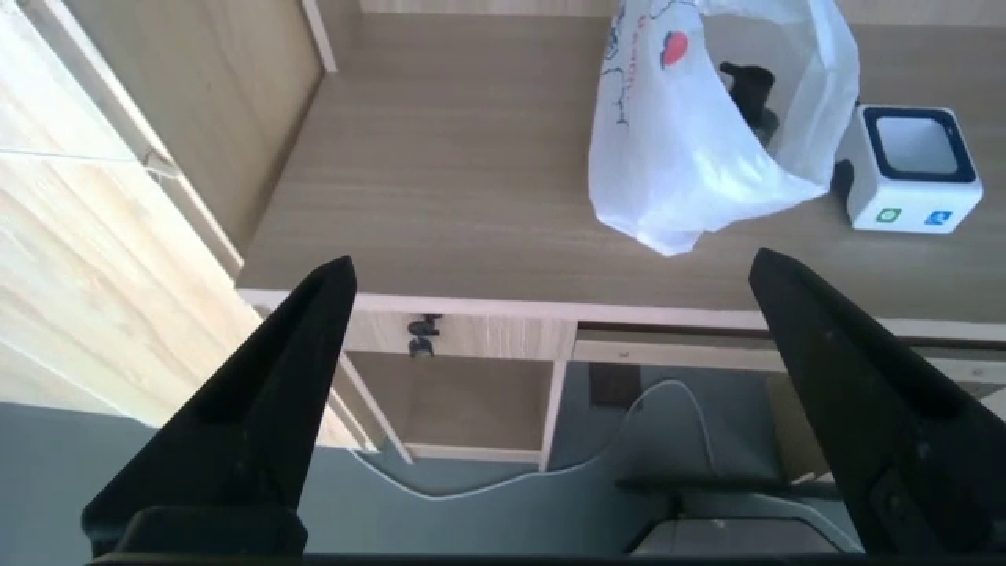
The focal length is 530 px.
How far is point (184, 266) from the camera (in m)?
0.52
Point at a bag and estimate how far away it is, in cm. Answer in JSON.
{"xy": [686, 172], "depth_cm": 38.8}
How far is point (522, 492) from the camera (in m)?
1.04
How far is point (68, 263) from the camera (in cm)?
54.3
